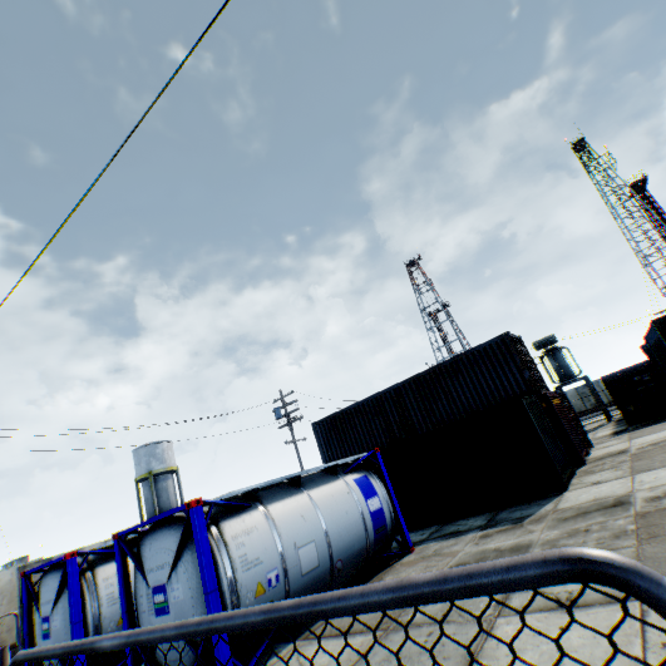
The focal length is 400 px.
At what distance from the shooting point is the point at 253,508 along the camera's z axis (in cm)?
871

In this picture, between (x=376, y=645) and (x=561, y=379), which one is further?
(x=561, y=379)

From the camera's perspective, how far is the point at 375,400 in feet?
71.1

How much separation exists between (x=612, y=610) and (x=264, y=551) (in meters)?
5.76

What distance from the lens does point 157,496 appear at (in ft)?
139

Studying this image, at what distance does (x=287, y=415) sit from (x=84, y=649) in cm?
2757

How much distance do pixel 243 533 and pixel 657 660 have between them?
6397 mm

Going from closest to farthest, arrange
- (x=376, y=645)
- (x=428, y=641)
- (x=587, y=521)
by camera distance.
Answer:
(x=428, y=641), (x=376, y=645), (x=587, y=521)

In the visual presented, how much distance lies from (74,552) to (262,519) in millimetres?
5251

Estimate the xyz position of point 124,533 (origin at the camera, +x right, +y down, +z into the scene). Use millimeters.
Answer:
(-4377, 4216, 8548)

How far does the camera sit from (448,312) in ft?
249

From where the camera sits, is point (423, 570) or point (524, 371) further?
point (524, 371)

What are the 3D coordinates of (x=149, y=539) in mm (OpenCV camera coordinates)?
(-3726, 4207, 8278)

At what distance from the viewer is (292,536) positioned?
8822 millimetres

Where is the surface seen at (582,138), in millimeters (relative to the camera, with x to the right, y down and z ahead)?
(36450, -28376, 57957)

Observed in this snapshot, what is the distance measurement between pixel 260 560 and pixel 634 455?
13.4 meters

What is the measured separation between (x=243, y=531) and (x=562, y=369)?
31.0 metres

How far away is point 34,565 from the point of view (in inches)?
724

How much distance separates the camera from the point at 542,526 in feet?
32.0

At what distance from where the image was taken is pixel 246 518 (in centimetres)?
835

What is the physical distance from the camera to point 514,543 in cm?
916

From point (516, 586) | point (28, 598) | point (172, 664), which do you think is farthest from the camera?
point (28, 598)

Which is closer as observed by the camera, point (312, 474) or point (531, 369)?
point (312, 474)
